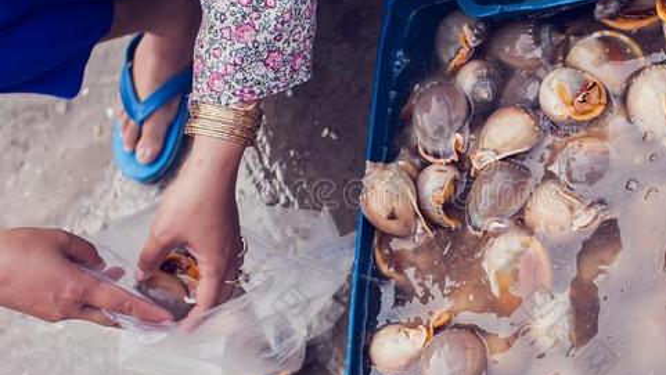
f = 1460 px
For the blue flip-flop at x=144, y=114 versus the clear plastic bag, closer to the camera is the clear plastic bag.
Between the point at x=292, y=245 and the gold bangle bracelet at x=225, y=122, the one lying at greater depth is the point at x=292, y=245.
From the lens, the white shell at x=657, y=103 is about 131 centimeters away.
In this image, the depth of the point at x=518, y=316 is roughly 134 centimeters.
